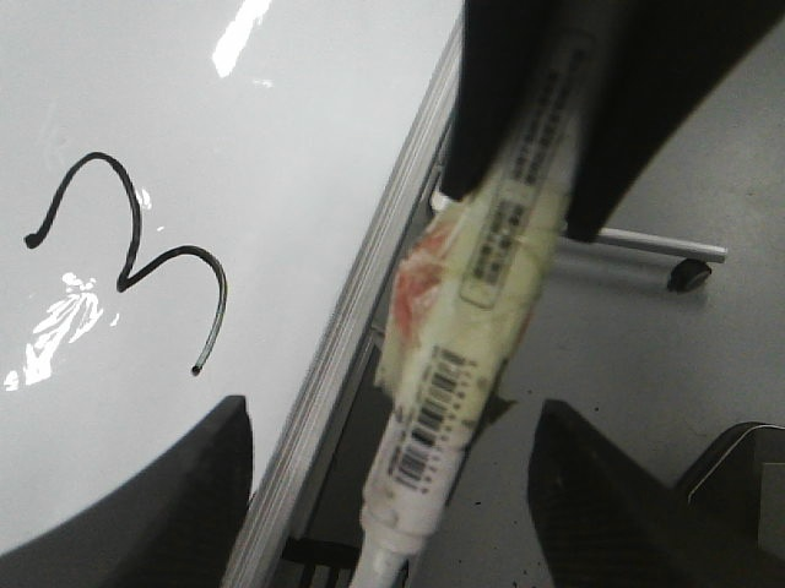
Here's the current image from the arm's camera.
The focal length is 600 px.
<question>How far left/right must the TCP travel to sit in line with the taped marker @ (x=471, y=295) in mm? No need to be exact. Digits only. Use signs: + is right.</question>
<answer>13</answer>
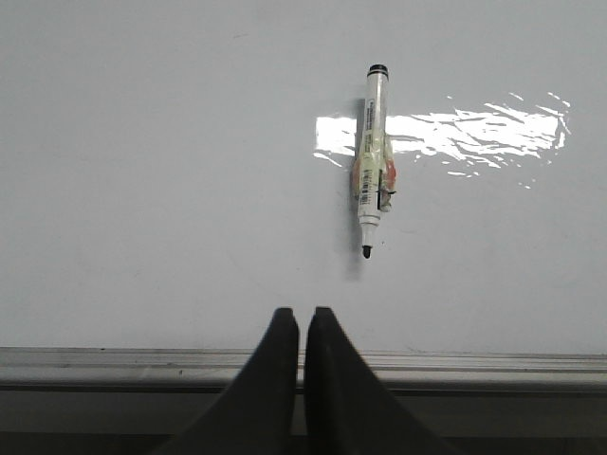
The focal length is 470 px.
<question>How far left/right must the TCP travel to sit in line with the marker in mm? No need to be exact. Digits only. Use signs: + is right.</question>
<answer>47</answer>
